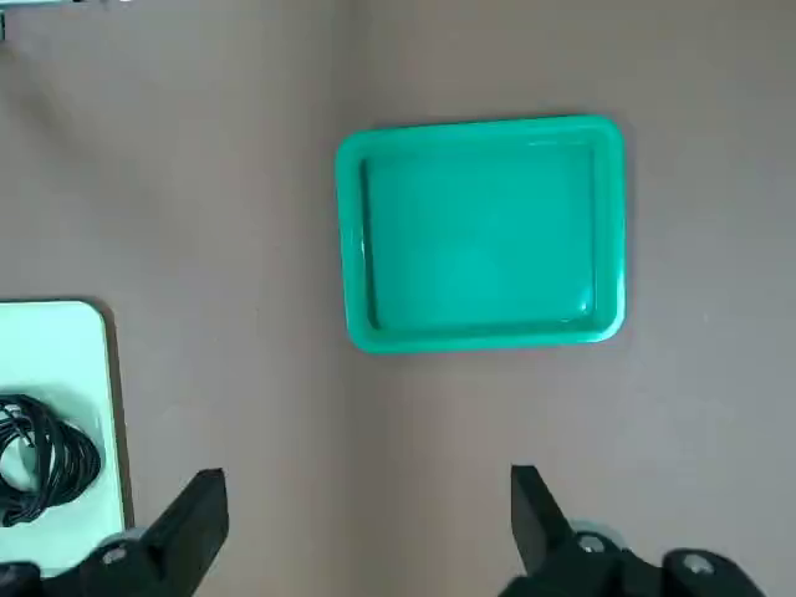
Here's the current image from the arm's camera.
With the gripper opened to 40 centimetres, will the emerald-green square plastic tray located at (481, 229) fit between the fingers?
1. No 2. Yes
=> 2.
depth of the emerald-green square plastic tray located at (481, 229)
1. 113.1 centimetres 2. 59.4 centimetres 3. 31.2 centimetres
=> 2.
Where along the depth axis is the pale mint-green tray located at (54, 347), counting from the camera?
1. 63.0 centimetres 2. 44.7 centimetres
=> 1.
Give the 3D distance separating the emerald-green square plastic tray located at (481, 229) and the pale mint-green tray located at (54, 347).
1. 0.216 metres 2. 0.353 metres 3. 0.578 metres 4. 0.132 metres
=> 3.
